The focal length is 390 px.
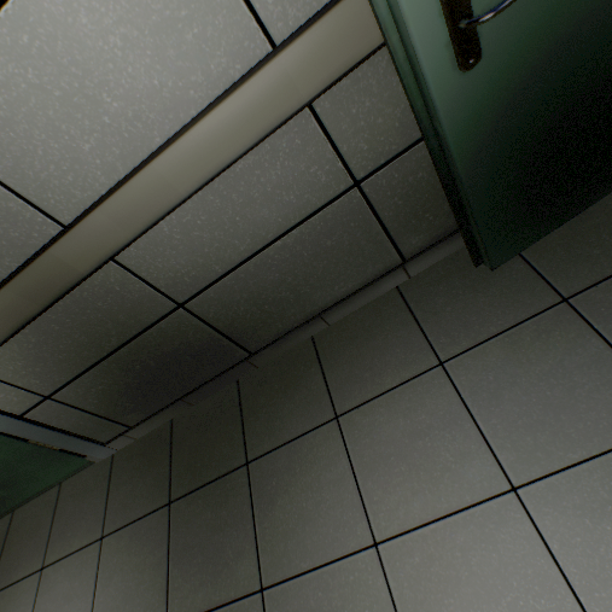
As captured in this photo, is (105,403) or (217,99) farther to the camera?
(105,403)

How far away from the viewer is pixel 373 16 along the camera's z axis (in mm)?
1077

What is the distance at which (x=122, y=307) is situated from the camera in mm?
1647

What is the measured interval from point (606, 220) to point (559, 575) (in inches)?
49.5

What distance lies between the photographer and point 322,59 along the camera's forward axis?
1.12 m

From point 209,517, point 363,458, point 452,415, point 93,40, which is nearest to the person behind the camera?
point 93,40

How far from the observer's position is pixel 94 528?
214 cm

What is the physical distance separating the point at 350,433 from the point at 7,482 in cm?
226

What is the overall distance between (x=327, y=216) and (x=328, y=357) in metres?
0.70

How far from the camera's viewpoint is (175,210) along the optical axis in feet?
4.58

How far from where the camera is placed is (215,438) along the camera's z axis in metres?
2.01

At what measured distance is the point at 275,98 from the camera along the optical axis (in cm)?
117

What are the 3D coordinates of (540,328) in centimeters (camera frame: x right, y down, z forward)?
(86, 9, 143)

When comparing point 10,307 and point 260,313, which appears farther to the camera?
point 260,313

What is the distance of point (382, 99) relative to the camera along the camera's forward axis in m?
1.29

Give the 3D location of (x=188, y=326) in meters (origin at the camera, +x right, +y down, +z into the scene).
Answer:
(-0.55, 0.10, 1.81)

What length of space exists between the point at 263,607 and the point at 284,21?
1.95m

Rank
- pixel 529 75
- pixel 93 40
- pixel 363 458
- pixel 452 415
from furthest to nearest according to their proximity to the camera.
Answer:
pixel 363 458
pixel 452 415
pixel 529 75
pixel 93 40

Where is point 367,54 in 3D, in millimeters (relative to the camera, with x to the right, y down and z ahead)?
(180, -735, 1140)

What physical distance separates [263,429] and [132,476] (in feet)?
3.07

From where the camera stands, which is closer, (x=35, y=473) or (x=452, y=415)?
(x=452, y=415)

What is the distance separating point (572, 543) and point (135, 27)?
184cm

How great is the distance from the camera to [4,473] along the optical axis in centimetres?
231
